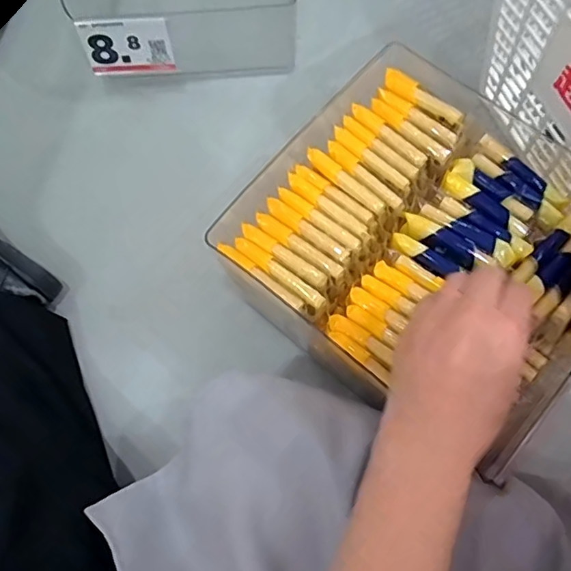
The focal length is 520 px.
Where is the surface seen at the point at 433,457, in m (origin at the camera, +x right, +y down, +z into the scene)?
(0.079, 0.091, 0.276)

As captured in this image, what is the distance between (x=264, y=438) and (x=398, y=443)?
124 mm

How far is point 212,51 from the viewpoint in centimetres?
64.3

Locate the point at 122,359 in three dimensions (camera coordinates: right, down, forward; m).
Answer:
(-0.175, 0.080, 0.558)

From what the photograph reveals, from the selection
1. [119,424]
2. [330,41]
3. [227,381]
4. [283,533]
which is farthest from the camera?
[330,41]

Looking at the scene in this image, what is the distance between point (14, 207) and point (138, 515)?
41.9cm

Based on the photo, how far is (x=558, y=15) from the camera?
0.441 m

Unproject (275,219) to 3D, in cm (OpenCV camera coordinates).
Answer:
(-0.9, -5.7, 45.1)

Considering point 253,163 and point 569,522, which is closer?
point 569,522

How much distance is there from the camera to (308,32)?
0.714 meters

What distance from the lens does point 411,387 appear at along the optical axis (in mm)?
296

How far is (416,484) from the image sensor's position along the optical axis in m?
0.270

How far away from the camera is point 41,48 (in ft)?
2.210

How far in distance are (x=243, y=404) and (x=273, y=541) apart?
0.098 m

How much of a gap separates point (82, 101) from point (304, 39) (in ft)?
1.008

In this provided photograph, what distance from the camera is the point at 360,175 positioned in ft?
1.533

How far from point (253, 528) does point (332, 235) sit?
0.776 ft

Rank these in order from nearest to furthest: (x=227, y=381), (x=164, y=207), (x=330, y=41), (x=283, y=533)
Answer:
(x=283, y=533)
(x=227, y=381)
(x=164, y=207)
(x=330, y=41)

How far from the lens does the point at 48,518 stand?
37.0 cm

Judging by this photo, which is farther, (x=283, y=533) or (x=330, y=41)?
(x=330, y=41)

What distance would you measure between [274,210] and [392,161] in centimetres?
11.8

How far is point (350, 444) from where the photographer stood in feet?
1.265

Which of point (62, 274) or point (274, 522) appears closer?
point (274, 522)
